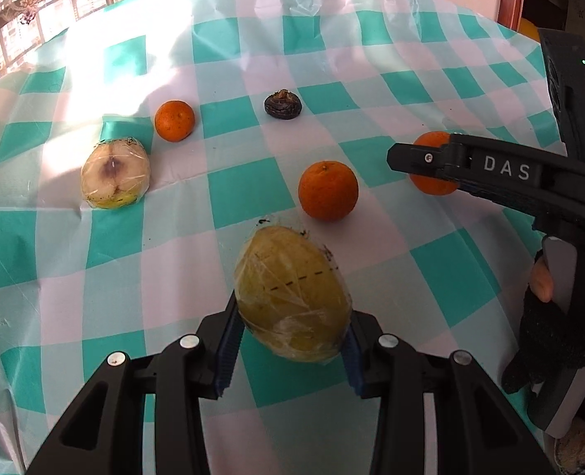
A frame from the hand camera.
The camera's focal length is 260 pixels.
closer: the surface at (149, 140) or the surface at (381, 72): The surface at (149, 140).
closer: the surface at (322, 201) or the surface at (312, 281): The surface at (312, 281).
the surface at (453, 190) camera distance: 14 centimeters.
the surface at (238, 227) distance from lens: 16 centimeters.
